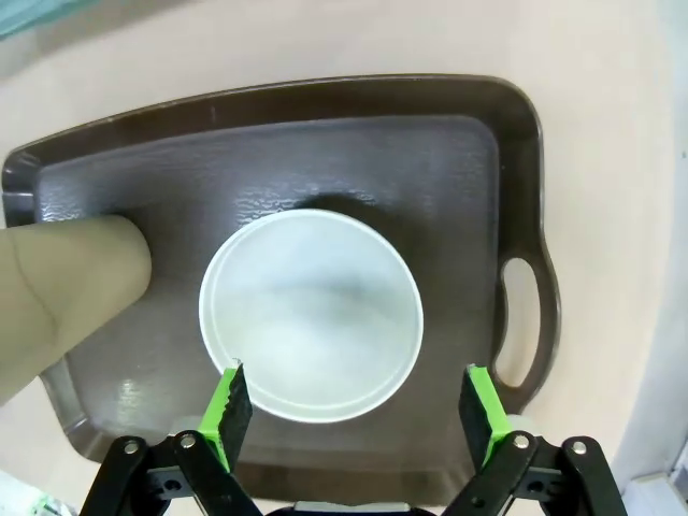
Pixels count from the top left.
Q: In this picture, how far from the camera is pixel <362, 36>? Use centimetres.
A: Estimated at 20.3 cm.
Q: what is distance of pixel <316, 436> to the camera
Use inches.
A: 10.8 in from the camera.
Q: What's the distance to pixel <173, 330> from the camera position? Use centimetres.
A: Looks like 26.2 cm.
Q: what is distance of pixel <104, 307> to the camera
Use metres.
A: It's 0.195 m away.
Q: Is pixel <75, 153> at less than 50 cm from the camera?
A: yep
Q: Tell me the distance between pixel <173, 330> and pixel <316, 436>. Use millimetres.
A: I'd say 132 mm.
